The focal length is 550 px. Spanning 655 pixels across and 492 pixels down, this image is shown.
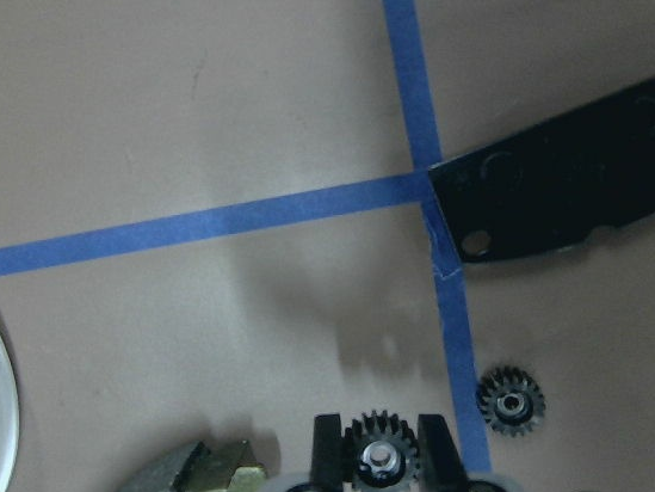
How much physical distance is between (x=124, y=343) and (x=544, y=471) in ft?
0.525

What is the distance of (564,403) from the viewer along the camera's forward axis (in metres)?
0.195

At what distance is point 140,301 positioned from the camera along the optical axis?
7.88 inches

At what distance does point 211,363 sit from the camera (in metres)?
0.202

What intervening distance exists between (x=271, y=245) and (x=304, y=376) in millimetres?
49

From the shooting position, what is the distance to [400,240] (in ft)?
0.625

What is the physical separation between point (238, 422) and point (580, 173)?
0.480 ft

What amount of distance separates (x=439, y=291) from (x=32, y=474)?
6.69 inches

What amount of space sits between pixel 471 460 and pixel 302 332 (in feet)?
0.255

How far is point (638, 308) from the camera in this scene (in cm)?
18.9

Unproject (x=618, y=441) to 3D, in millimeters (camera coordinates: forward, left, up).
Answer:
(196, -104, -70)

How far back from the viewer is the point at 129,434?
0.208m

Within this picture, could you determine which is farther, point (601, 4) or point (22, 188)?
point (22, 188)

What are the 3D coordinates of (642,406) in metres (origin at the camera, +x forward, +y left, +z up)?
(0.194, -0.112, -0.057)

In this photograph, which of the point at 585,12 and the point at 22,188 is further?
the point at 22,188

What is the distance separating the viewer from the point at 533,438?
198 millimetres

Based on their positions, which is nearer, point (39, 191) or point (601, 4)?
point (601, 4)

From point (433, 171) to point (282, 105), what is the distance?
5.5 centimetres

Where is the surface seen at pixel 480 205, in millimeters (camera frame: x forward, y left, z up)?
(177, -49, 13)

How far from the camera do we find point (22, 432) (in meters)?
0.211

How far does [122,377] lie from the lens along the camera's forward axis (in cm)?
20.5
